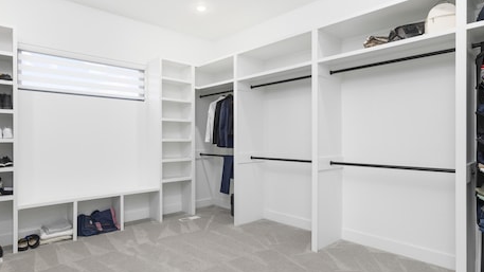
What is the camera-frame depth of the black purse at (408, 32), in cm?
252.1
